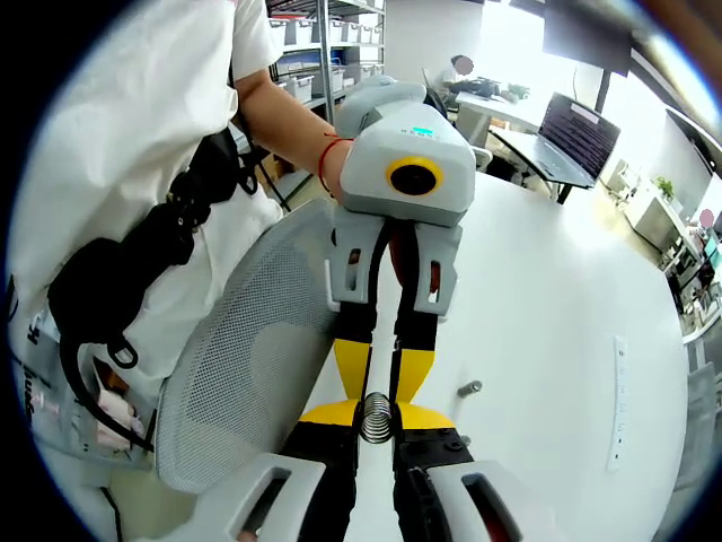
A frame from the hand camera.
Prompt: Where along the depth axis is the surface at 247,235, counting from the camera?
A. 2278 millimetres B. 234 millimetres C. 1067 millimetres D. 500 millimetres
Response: B. 234 millimetres

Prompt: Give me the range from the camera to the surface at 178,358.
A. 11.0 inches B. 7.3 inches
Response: B. 7.3 inches

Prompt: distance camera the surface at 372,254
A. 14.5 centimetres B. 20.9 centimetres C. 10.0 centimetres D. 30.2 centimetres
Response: A. 14.5 centimetres

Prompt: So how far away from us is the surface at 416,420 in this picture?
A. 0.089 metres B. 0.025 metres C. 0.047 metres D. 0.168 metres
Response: A. 0.089 metres

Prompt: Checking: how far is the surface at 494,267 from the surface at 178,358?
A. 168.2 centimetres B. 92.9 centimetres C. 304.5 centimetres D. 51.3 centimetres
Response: D. 51.3 centimetres

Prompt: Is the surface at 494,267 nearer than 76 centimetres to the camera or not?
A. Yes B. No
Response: A. Yes

